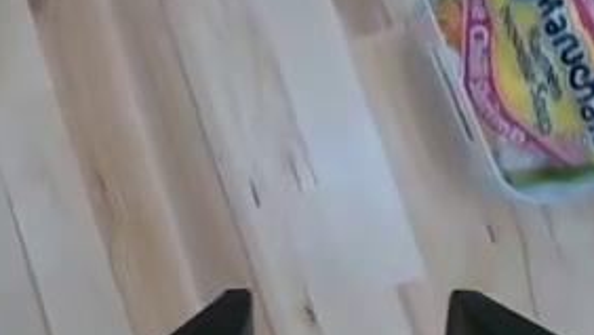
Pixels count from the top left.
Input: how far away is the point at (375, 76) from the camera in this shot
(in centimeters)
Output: 41.7 centimeters
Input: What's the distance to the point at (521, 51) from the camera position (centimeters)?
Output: 33.9 centimeters
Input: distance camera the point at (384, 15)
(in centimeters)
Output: 42.2 centimeters
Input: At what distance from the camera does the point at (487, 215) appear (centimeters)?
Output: 40.8 centimeters
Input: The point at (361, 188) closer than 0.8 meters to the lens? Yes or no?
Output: yes
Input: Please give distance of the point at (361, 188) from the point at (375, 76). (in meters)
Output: 0.069 meters
